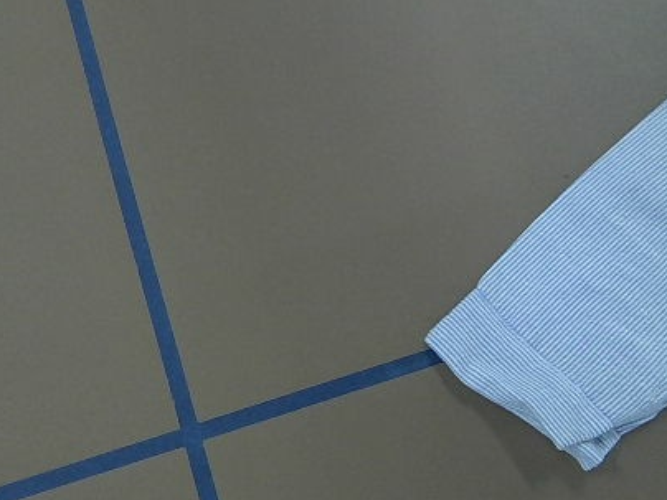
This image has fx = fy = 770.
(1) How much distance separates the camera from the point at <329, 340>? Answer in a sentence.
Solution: The point at <329, 340> lies at roughly 44.0 cm from the camera.
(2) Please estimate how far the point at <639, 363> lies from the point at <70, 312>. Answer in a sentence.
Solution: Going straight from the point at <639, 363> to the point at <70, 312> covers 32.5 cm.
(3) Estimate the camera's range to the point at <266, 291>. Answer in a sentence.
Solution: By my estimate, the point at <266, 291> is 44.8 cm from the camera.
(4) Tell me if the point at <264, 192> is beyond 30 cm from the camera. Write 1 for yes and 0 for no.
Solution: 1
